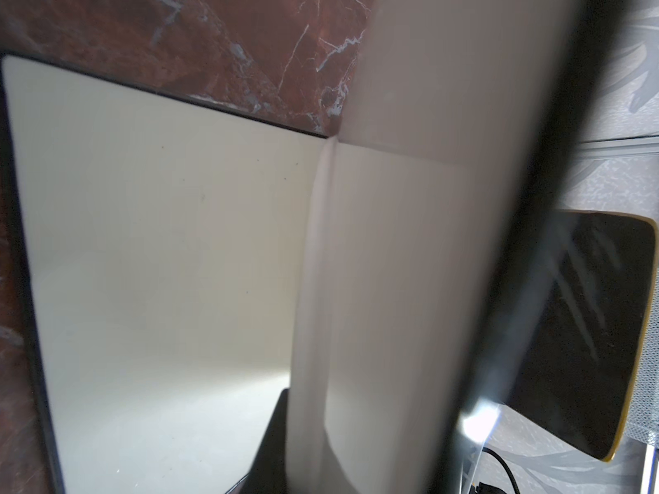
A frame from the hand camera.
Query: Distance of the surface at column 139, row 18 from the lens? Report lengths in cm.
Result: It's roughly 12.5 cm from the lens.
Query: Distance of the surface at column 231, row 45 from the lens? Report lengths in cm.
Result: It's roughly 16.1 cm from the lens.
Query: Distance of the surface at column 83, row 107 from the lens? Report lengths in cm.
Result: It's roughly 10.4 cm from the lens.
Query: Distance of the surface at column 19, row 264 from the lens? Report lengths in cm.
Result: It's roughly 9.9 cm from the lens.
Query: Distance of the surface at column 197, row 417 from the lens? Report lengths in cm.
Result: It's roughly 16.0 cm from the lens.
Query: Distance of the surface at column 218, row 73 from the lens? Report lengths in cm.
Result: It's roughly 15.7 cm from the lens.
